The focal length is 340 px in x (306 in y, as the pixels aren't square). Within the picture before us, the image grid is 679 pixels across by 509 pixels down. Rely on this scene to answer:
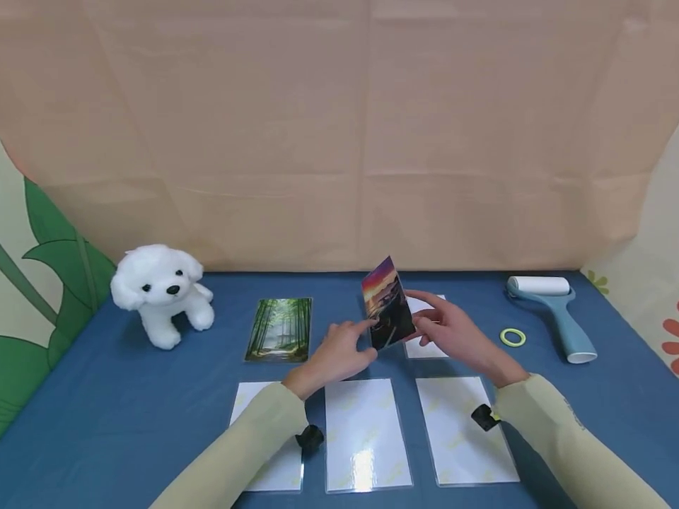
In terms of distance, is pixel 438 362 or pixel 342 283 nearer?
pixel 438 362

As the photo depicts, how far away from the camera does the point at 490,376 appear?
0.409m

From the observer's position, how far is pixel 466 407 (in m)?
0.494

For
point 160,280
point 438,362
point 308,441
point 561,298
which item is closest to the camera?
point 308,441

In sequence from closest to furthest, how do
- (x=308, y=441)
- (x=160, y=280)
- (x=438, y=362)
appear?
(x=308, y=441)
(x=160, y=280)
(x=438, y=362)

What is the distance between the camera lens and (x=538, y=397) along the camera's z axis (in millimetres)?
366

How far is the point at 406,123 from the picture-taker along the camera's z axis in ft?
1.587

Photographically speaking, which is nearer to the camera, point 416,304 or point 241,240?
point 416,304

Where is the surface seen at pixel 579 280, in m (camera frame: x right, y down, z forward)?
(0.535, 0.064, 0.742)

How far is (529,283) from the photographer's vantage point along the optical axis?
65.4cm

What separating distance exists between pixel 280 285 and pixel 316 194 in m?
0.240

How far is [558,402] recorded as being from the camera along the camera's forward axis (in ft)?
1.195

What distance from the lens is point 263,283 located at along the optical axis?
70.6 centimetres

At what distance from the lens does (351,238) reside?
63.5 centimetres

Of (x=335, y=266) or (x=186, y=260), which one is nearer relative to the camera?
(x=186, y=260)

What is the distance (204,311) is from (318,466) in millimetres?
336

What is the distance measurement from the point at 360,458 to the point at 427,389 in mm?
149

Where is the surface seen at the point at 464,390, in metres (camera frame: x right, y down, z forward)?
(0.192, 0.233, 0.513)

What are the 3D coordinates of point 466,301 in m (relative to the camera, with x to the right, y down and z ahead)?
(0.266, 0.109, 0.698)

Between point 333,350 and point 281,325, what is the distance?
0.190 meters

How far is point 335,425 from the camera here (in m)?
0.476

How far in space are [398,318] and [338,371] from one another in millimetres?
142

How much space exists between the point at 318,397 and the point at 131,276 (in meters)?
0.338
